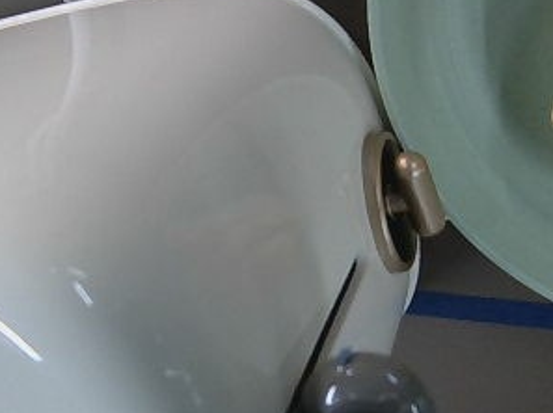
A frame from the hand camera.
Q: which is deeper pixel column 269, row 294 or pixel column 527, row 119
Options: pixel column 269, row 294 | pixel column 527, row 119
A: pixel column 527, row 119
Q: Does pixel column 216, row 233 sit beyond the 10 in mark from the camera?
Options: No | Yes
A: No
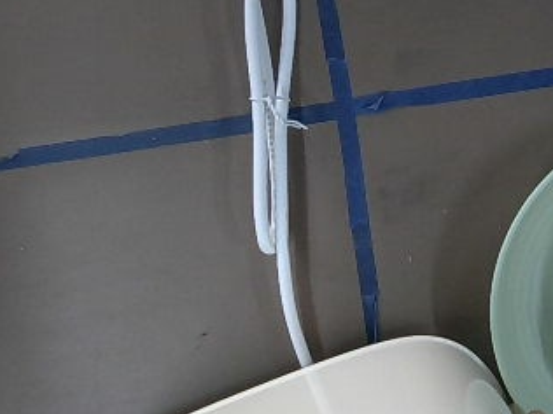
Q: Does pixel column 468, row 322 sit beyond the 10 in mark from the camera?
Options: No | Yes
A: Yes
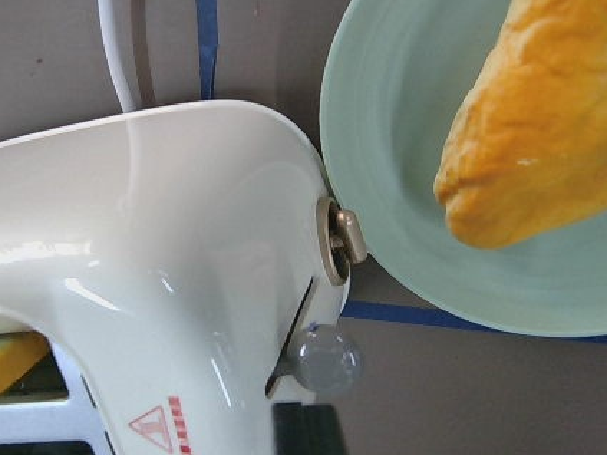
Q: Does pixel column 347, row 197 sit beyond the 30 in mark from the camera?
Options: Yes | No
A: No
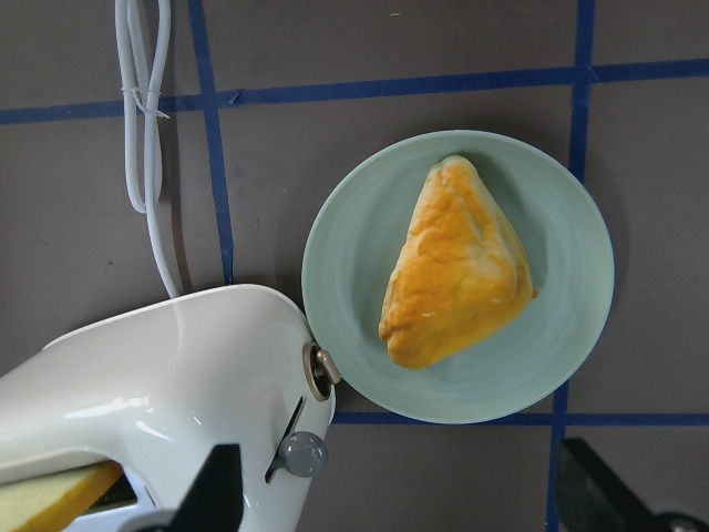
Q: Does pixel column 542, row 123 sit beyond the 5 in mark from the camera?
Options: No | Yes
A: Yes
